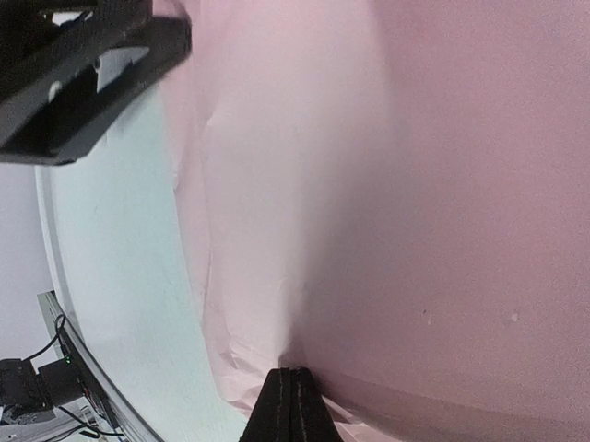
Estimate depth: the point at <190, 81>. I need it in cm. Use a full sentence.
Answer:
The point at <190, 81> lies at roughly 10.1 centimetres from the camera.
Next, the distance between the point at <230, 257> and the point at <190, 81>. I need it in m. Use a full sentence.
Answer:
The 3D distance between the point at <230, 257> and the point at <190, 81> comes to 0.063 metres.
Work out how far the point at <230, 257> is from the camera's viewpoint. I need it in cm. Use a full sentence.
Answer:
Seen from the camera, the point at <230, 257> lies at a depth of 10.2 centimetres.
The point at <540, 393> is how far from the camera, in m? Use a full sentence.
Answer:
Seen from the camera, the point at <540, 393> lies at a depth of 0.047 metres.
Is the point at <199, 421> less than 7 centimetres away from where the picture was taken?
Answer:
No
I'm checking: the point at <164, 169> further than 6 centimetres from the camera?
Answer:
Yes
